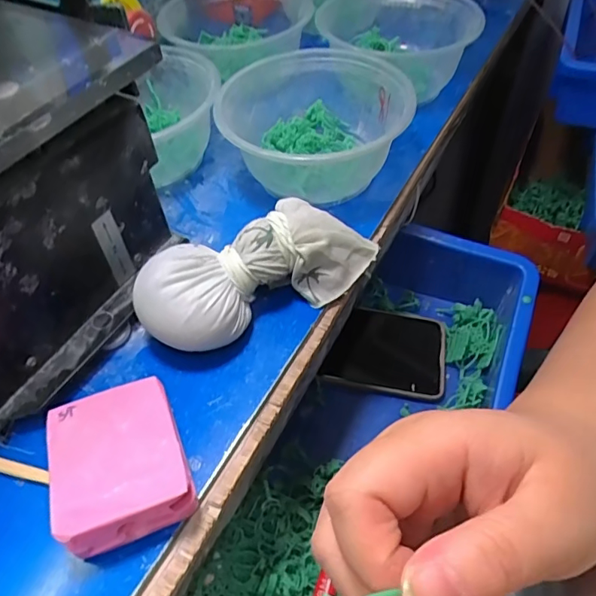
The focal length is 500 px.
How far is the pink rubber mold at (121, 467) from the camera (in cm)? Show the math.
Edges: (87, 396), (134, 541)
Physical size: about 7.3 cm
Size in pixels = sqrt((134 - 87)^2 + (541 - 396)^2) = 152 px
Distance from the camera = focal length * physical size / size in pixels = 500 * 7.3 / 152 = 24.0 cm
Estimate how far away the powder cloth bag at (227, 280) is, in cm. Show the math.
Edges: (140, 323), (355, 230)
Physical size: about 13.8 cm
Size in pixels = sqrt((355 - 140)^2 + (323 - 230)^2) = 234 px
Distance from the camera = focal length * physical size / size in pixels = 500 * 13.8 / 234 = 29.5 cm
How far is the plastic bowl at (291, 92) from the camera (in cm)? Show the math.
Edges: (212, 109), (416, 109)
Physical size: about 14.9 cm
Size in pixels = 416 - 212 = 204 px
Distance from the camera = focal length * physical size / size in pixels = 500 * 14.9 / 204 = 36.5 cm
